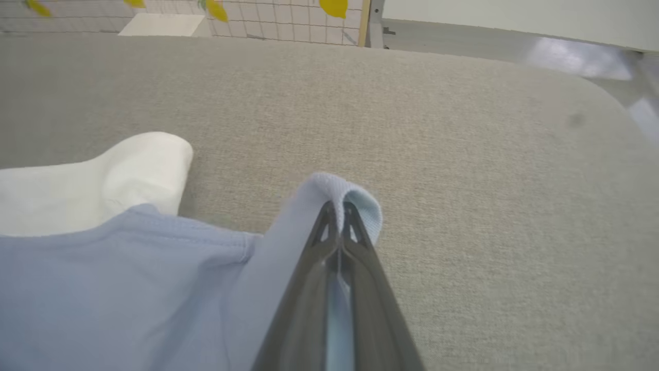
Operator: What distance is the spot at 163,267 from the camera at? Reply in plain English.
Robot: Approximately 5.5 in.
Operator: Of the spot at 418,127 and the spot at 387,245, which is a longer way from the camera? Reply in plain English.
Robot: Farther: the spot at 418,127
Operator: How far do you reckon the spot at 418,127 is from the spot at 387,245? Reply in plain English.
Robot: Best guess: 4.5 in.
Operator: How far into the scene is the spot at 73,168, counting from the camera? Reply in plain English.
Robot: 7.1 in.
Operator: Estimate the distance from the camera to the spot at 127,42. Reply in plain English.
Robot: 11.5 in or so.
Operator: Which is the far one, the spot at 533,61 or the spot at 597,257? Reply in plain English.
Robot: The spot at 533,61, I'd say.
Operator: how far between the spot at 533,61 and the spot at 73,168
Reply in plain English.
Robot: Looks like 50.6 in.
